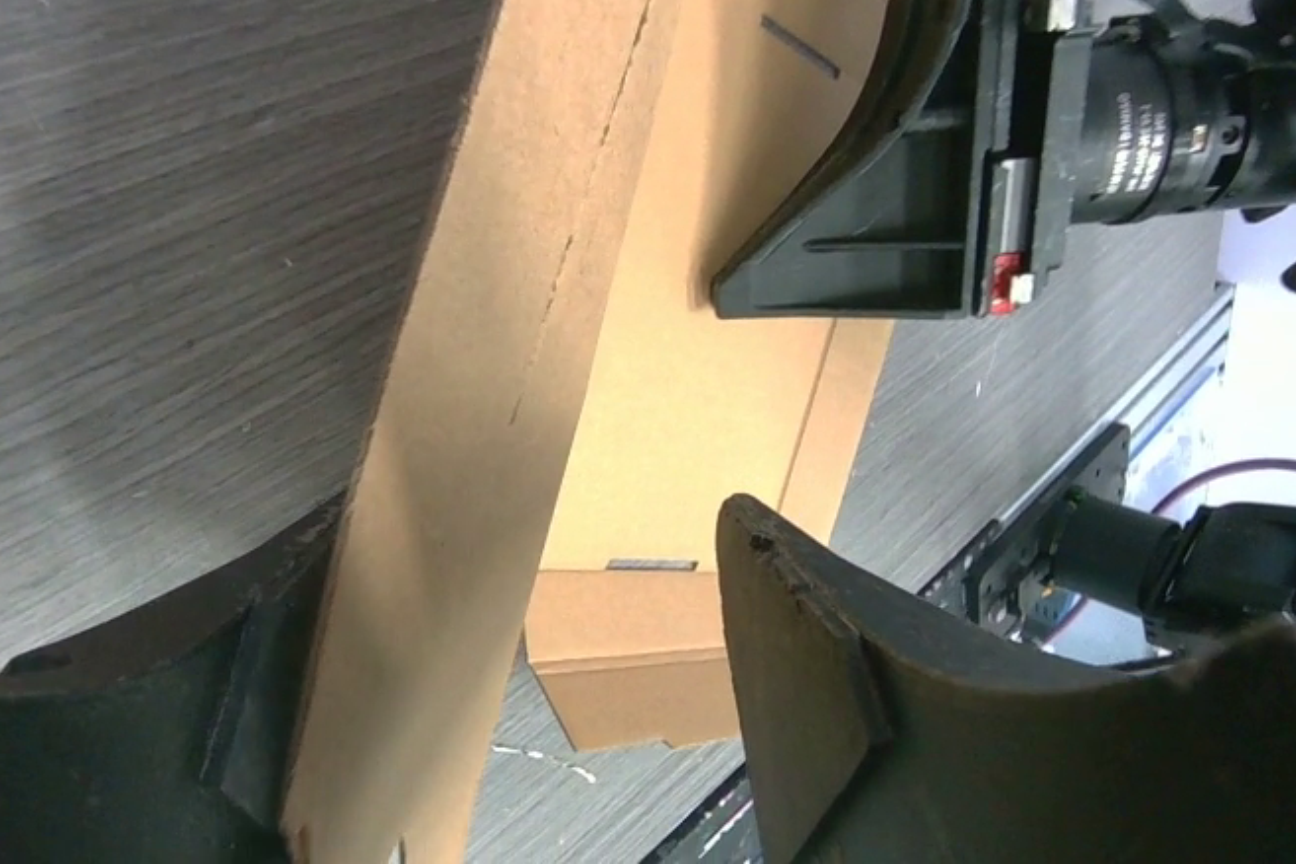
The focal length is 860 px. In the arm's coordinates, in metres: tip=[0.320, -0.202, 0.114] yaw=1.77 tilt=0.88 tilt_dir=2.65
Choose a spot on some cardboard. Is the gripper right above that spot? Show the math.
Cardboard: pixel (726, 401)
Where the gripper would land: (324, 395)
Error right in the picture ~ 0.153 m
Error up in the picture ~ -0.024 m
Picture right, in the arm's axes = (cos(yaw), sin(yaw)) = (cos(1.77), sin(1.77)) = (-0.198, 0.980)
Picture up, in the arm's axes = (-sin(yaw), cos(yaw)) = (-0.980, -0.198)
Move = error right * picture right + error up * picture up = 0.153 * (-0.198, 0.980) + (-0.024) * (-0.980, -0.198) = (-0.007, 0.155) m
Target = tip + move = (0.320, -0.202) + (-0.007, 0.155) = (0.313, -0.047) m
Distance to move = sqrt((-0.007)**2 + 0.155**2) = 0.155 m
Lined up (within 0.02 m)? 0.155 >= 0.02, so no
